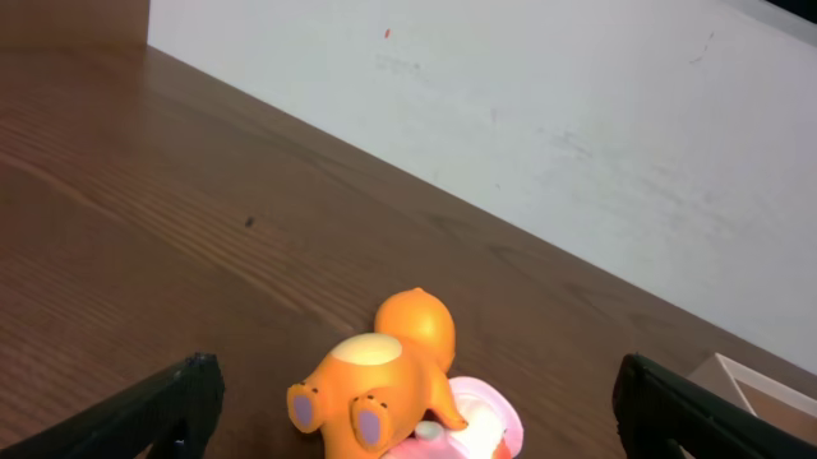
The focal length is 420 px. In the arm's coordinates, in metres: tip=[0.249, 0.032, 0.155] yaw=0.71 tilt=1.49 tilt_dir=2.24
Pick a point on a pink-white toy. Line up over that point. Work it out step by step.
Pink-white toy: at (489, 440)
Spot straight below the gripper: below the image
Gap right in the image ≈ 0.099 m
Gap up in the image ≈ 0.076 m
Image right, in the arm's axes = (cos(yaw), sin(yaw)) = (cos(0.71), sin(0.71)) = (0.758, 0.652)
Image up, in the arm's axes = (-sin(yaw), cos(yaw)) = (-0.652, 0.758)
Move = gap right × image right + gap up × image up = 0.099 × (0.758, 0.652) + 0.076 × (-0.652, 0.758) = (0.025, 0.122) m
Target = tip + move = (0.249, 0.032) + (0.025, 0.122) = (0.274, 0.154) m
Length of the move = √(0.025² + 0.122²) = 0.125 m
Already lined up (within 0.02 m)? 0.125 ≥ 0.02, so no
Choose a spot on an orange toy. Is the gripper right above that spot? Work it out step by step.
Orange toy: at (370, 390)
Spot straight below the gripper: below the image
Gap right in the image ≈ 0.021 m
Gap up in the image ≈ 0.073 m
Image right, in the arm's axes = (cos(yaw), sin(yaw)) = (cos(0.71), sin(0.71)) = (0.758, 0.652)
Image up, in the arm's axes = (-sin(yaw), cos(yaw)) = (-0.652, 0.758)
Move = gap right × image right + gap up × image up = 0.021 × (0.758, 0.652) + 0.073 × (-0.652, 0.758) = (-0.032, 0.069) m
Target = tip + move = (0.249, 0.032) + (-0.032, 0.069) = (0.217, 0.101) m
Length of the move = √((-0.032)² + 0.069²) = 0.076 m
Lined up (within 0.02 m)? 0.076 ≥ 0.02, so no
